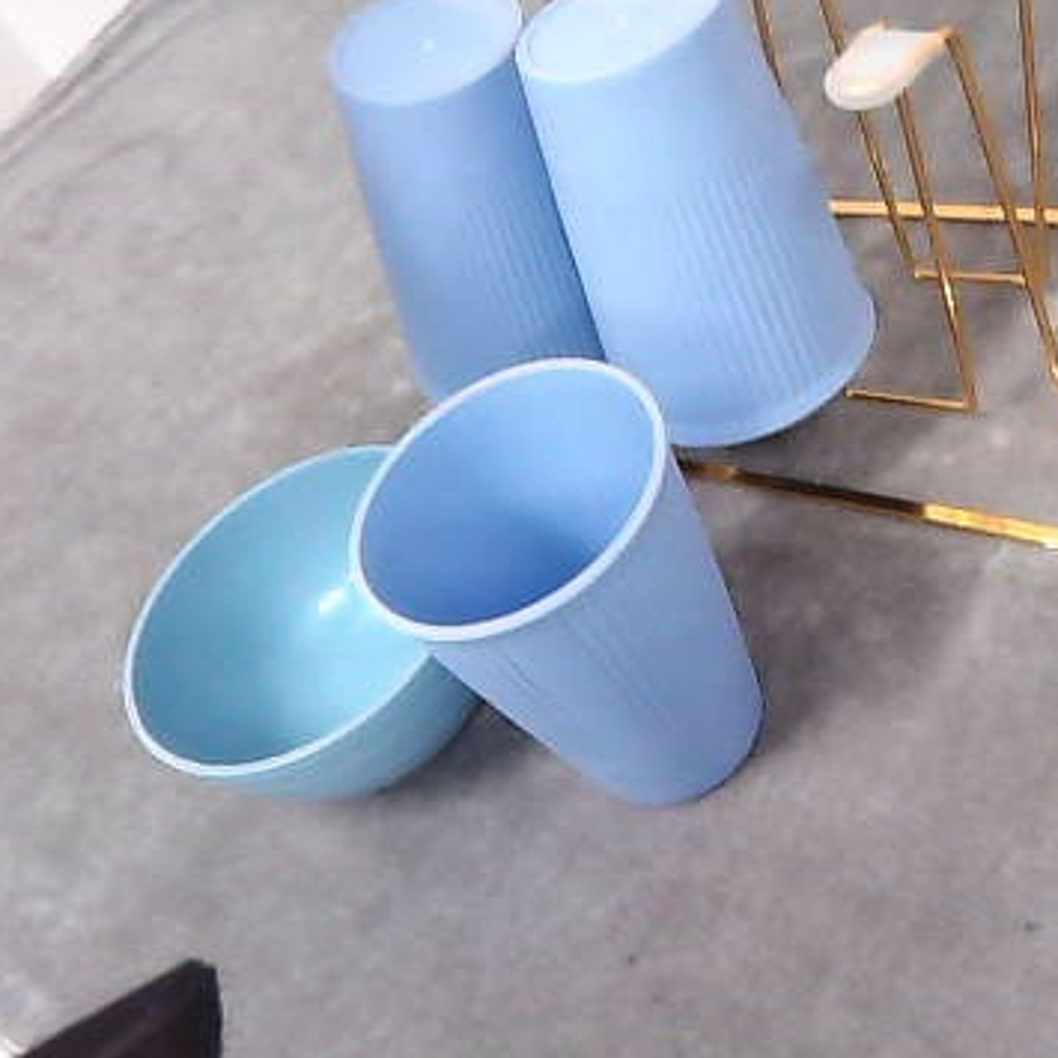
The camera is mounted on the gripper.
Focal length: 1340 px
[INFO] the cup at (529, 534) aperture needed: 7 cm
[INFO] max dimension of the cup at (529, 534): 12 cm
[INFO] camera depth of the cup at (529, 534): 36 cm
